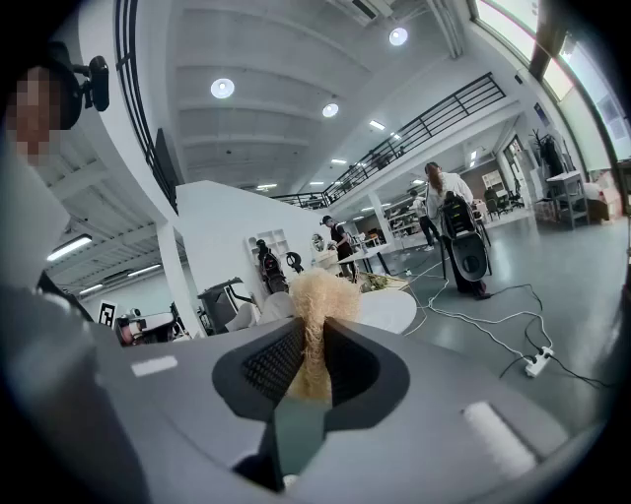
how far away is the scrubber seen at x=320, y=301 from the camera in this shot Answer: 10.4 centimetres
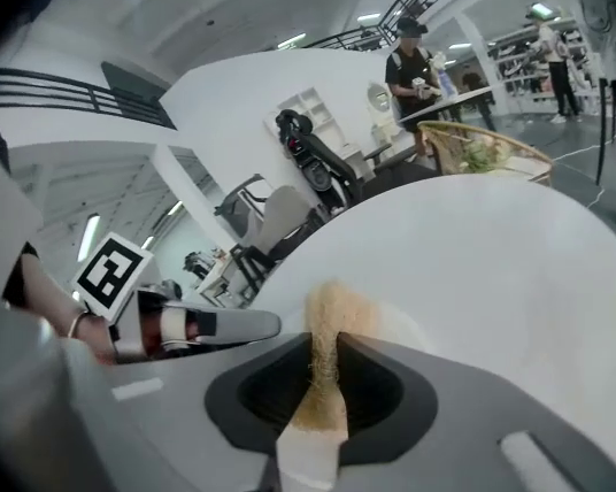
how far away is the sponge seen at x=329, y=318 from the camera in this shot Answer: 9.9 centimetres
